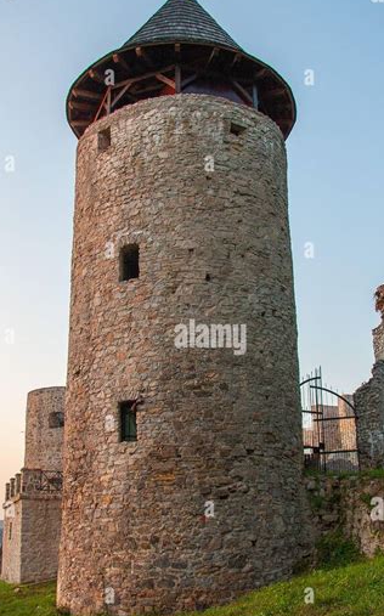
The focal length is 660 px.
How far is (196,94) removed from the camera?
584 inches

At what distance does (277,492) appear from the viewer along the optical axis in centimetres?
1261

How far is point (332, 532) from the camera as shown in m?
13.1

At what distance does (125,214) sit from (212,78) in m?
3.92

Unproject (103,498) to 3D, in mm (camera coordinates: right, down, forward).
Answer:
(-1714, 3701, 12619)

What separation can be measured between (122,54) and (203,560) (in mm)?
10911

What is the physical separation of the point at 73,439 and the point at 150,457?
2261 mm

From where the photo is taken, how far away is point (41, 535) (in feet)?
68.3

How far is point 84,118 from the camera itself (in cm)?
1742

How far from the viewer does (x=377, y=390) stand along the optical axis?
16.6 metres

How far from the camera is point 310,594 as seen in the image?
32.0 feet

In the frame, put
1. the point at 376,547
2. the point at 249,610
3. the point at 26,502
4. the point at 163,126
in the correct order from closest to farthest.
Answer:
the point at 249,610 < the point at 376,547 < the point at 163,126 < the point at 26,502

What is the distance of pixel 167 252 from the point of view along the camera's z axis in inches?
531

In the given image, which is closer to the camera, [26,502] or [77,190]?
[77,190]

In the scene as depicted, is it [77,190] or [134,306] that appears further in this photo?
[77,190]

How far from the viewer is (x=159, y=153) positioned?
14.3 metres

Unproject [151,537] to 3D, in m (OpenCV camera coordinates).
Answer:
(-0.75, 4.21, 11.85)

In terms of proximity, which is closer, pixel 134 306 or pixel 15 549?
pixel 134 306

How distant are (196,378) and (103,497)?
2.93 metres

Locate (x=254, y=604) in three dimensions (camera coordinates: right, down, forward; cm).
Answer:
(102, 482, 1038)

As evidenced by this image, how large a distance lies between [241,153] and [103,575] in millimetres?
9126

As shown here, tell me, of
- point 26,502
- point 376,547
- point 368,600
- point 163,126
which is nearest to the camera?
point 368,600

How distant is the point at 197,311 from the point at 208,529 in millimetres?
4175
